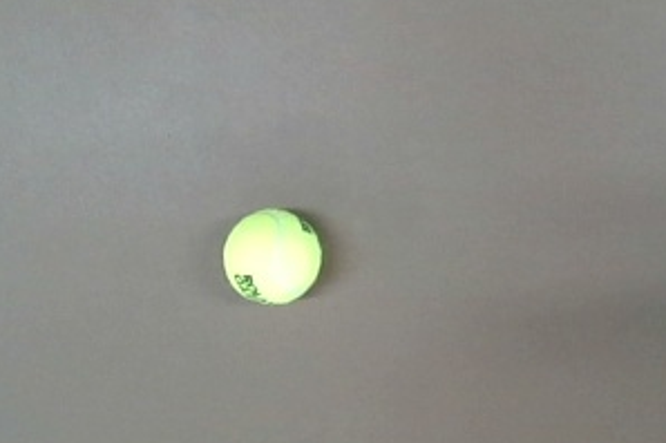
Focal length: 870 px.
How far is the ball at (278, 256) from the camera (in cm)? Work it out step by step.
Physical size ≈ 6.7 cm
Opposite edges: (224, 256), (320, 256)
Size in pixels = 320 − 224 = 96 px
Distance from the camera = focal length × physical size ÷ size in pixels = 870 × 6.7 ÷ 96 = 60.7 cm
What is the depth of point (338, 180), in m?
0.646
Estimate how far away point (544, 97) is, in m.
0.640
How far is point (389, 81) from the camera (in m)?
0.640
